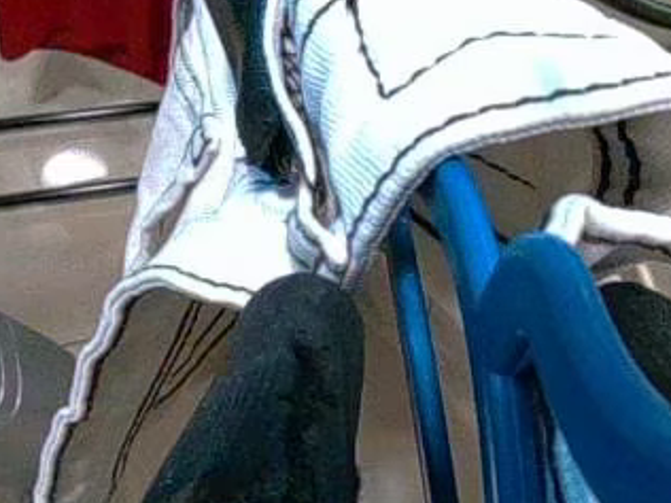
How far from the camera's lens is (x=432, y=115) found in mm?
87

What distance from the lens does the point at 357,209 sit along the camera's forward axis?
0.317 ft

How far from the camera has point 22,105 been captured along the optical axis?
1238mm

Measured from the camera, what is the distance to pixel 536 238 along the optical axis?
70 millimetres

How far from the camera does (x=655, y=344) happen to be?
69 mm

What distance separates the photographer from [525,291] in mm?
68

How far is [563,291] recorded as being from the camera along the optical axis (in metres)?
0.065

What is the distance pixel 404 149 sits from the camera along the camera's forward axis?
0.289 ft
